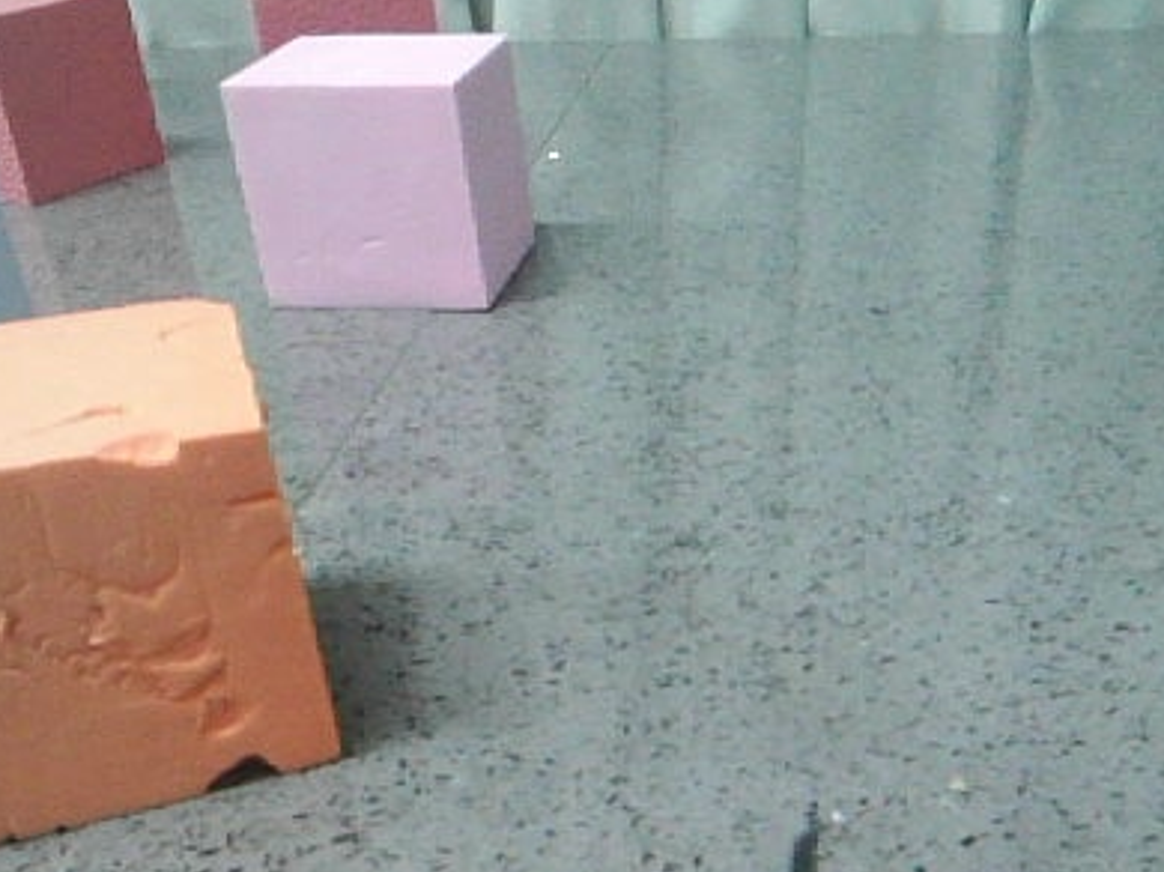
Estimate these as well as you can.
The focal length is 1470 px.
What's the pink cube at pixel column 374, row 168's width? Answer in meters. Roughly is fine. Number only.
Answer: 0.08
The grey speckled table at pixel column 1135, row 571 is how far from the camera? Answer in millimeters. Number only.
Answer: 281
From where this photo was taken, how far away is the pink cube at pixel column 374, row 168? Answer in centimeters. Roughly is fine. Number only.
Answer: 39
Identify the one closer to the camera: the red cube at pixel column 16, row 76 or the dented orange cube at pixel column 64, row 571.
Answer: dented orange cube
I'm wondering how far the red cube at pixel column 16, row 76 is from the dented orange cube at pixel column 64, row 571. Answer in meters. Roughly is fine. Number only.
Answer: 0.36
